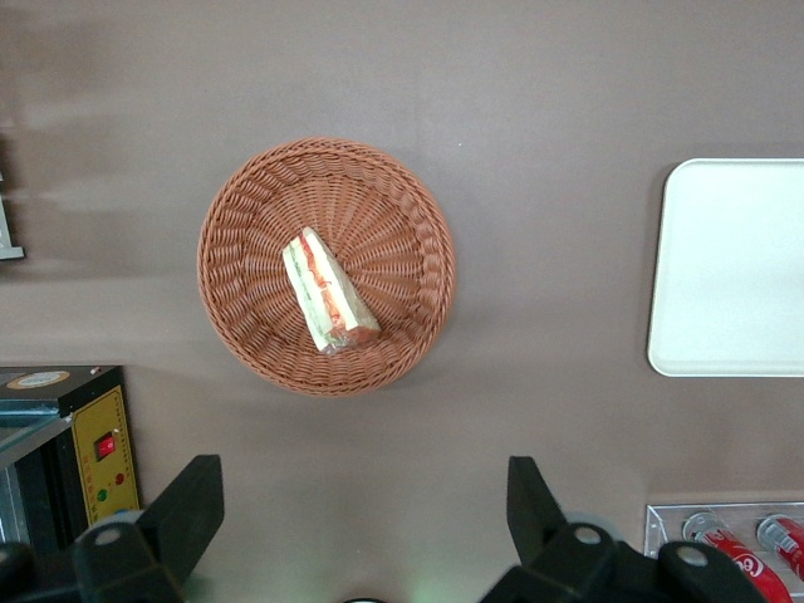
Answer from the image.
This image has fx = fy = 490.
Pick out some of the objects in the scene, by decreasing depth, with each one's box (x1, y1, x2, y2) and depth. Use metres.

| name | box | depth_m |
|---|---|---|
| red soda can | [682, 511, 793, 603] | 0.646 |
| white tray | [648, 160, 804, 377] | 0.597 |
| brown wicker basket | [198, 138, 455, 397] | 0.581 |
| black and yellow machine | [0, 366, 141, 554] | 0.526 |
| wrapped sandwich | [283, 227, 381, 354] | 0.496 |

